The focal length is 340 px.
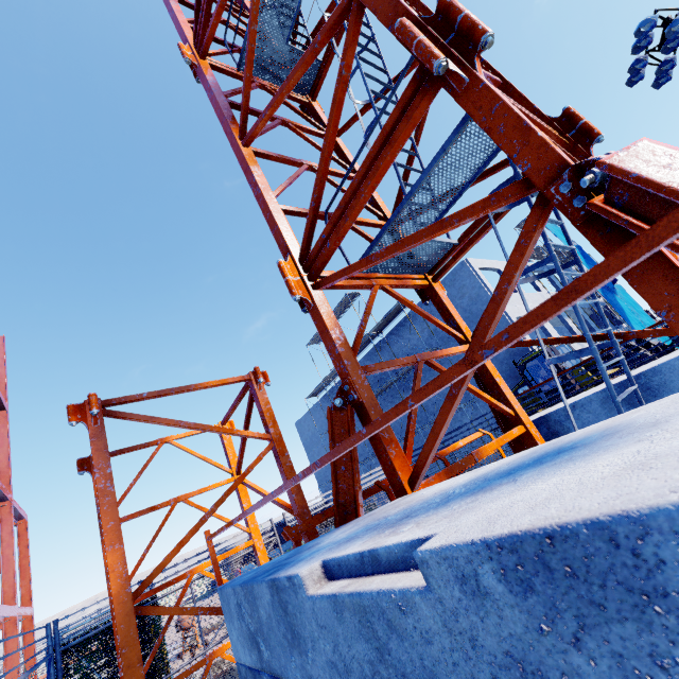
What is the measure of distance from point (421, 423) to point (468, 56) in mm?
25606

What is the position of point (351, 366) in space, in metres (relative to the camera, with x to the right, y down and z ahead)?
(0.12, 0.28, 3.45)

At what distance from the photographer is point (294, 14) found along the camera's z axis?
5.99m

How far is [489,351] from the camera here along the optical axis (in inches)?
32.4

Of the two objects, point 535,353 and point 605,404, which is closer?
point 605,404

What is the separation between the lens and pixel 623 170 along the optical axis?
56.2 inches

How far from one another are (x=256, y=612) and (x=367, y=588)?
4.42 feet

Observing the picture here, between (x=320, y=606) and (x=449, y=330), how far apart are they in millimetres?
3971

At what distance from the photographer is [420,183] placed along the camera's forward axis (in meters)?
3.46

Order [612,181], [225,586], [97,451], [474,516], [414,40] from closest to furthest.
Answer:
[474,516], [612,181], [414,40], [225,586], [97,451]

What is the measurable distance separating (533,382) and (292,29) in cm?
1612

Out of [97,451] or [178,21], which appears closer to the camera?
[97,451]

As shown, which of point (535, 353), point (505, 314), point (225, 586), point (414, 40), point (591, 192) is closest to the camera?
point (591, 192)

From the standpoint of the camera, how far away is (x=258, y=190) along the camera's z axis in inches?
176

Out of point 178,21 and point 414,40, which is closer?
point 414,40

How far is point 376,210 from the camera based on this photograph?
5867 mm

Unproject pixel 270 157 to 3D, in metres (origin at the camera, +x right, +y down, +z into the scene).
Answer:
(-1.06, -2.77, 5.18)

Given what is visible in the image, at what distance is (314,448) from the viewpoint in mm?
38094

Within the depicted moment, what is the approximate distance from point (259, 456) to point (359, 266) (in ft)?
11.7

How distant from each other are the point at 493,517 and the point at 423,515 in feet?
2.11

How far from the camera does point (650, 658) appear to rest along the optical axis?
604mm

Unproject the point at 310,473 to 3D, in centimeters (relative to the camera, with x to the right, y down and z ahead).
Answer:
(-13, 61, 154)

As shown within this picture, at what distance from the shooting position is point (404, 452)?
129 inches
